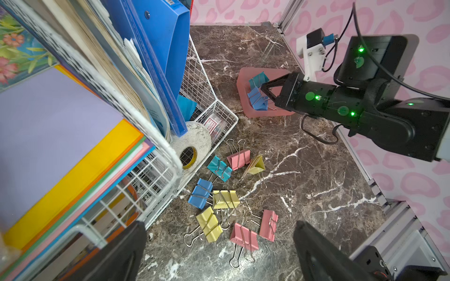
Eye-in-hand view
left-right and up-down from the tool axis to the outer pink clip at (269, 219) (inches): 4.0 to the right, then 7.5 down
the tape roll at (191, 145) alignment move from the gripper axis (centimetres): 5.1 to the left, then 4.7 down
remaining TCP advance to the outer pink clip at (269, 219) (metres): 0.152
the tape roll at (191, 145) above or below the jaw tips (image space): above
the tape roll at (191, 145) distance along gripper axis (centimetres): 18.4
